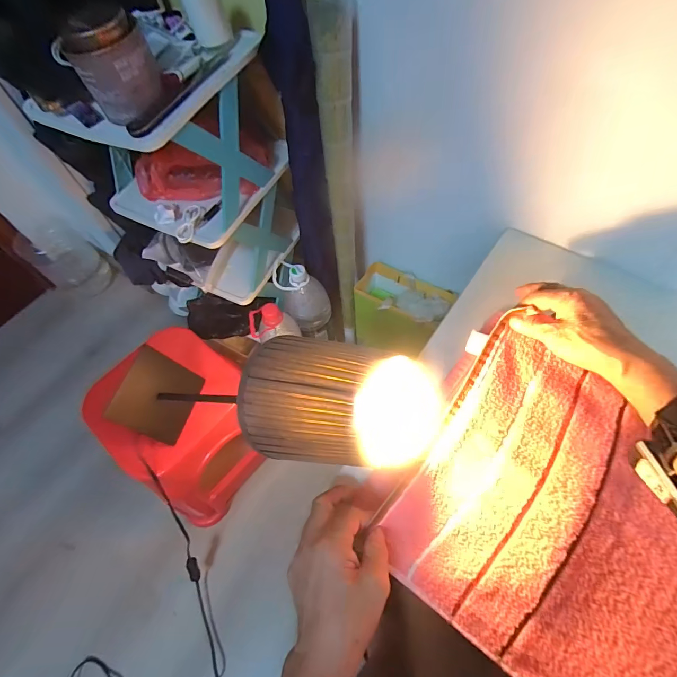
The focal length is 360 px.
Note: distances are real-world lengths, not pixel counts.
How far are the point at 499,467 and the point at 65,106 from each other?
0.689 m

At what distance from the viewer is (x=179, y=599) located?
69.2cm

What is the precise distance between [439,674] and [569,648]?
490mm

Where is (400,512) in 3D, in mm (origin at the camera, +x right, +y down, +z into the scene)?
(62, 176, 362)

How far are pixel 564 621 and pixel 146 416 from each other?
57.5cm

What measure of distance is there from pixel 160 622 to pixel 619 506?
79.3 centimetres

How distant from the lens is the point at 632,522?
1.150 feet

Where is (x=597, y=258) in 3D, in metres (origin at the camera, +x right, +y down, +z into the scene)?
(0.366, -0.113, 0.519)

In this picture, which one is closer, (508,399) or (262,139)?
(508,399)

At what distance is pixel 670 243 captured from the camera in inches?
18.18

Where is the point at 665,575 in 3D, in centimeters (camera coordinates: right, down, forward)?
(30.2, 21.9, 33.0)

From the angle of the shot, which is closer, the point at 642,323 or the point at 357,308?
the point at 642,323

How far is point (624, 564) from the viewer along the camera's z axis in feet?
1.100

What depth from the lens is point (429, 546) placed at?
1.162ft

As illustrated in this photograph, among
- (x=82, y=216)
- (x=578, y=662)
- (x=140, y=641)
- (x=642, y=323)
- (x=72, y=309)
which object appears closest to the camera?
(x=578, y=662)

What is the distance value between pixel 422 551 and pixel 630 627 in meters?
0.184

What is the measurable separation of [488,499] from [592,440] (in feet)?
0.430

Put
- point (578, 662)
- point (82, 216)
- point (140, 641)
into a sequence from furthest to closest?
1. point (82, 216)
2. point (140, 641)
3. point (578, 662)

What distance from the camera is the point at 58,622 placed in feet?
2.261

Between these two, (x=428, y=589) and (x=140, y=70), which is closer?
(x=428, y=589)

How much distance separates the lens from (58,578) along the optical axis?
0.719 meters

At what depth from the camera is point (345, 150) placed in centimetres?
58.3

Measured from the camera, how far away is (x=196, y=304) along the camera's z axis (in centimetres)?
86.7
